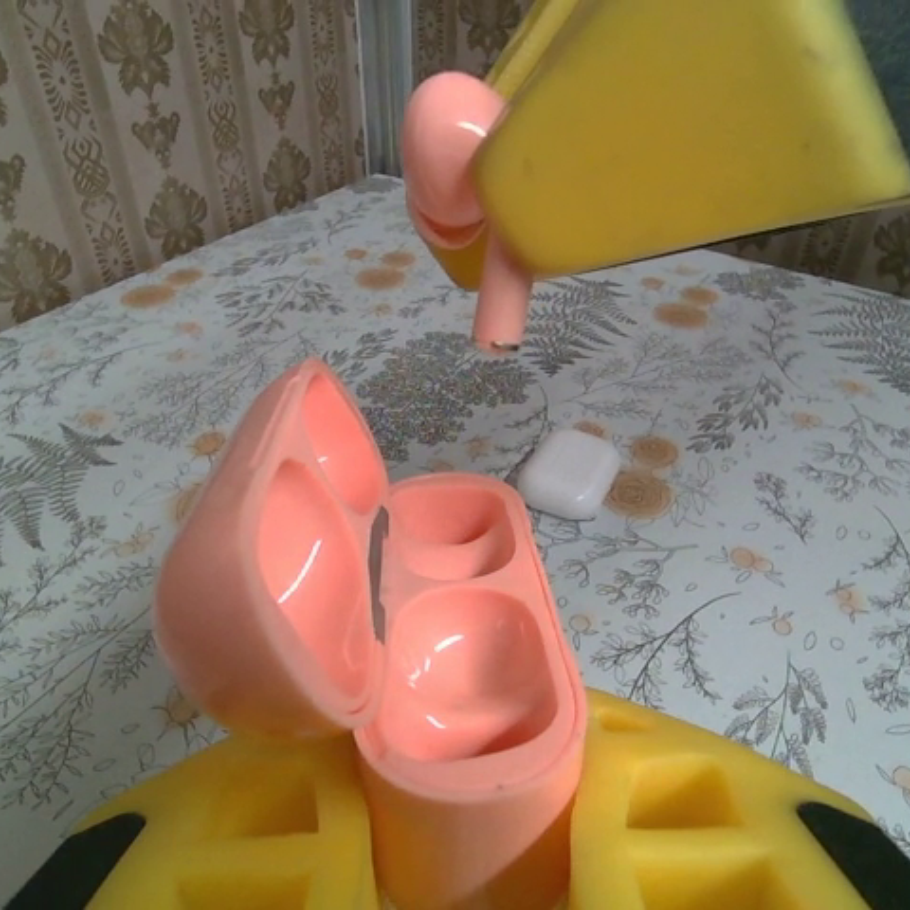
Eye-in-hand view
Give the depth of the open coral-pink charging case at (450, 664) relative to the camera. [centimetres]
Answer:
7.8 centimetres
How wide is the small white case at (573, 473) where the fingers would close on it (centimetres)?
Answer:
4.5 centimetres
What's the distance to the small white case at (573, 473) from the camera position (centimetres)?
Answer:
38.0 centimetres
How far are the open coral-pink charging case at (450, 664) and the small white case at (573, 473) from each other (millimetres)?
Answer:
309 millimetres
